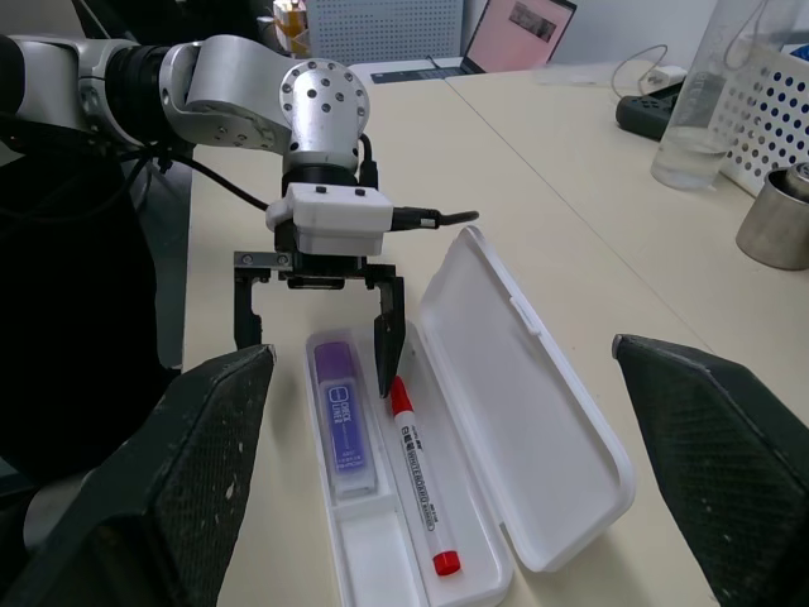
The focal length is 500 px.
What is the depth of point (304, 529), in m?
0.27
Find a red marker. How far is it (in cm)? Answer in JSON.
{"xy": [436, 525], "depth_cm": 26.7}
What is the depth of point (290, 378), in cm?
34.5
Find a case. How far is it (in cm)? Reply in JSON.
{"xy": [529, 462], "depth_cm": 25.4}
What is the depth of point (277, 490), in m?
0.28
